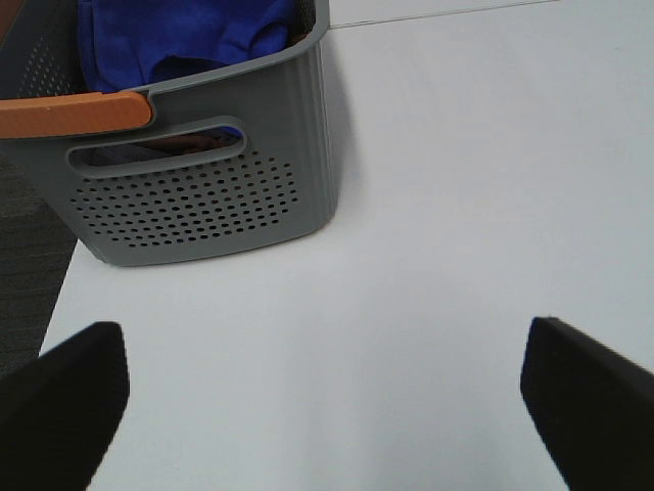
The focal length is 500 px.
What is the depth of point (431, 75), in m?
0.605
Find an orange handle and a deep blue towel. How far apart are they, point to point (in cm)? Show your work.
Orange handle: at (78, 112), depth ≈ 30.7 cm
Deep blue towel: at (180, 37), depth ≈ 56.3 cm
Difference in the image plane ≈ 13.9 cm
Depth difference = 56.3 - 30.7 = 25.6 cm
Straight-line distance = sqrt(difference in the image plane^2 + depth difference^2) = sqrt(13.9^2 + 25.6^2) = 29.1 cm
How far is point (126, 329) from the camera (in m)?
0.425
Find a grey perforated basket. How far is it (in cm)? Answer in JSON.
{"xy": [205, 194], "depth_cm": 39.0}
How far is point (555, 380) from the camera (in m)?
0.107
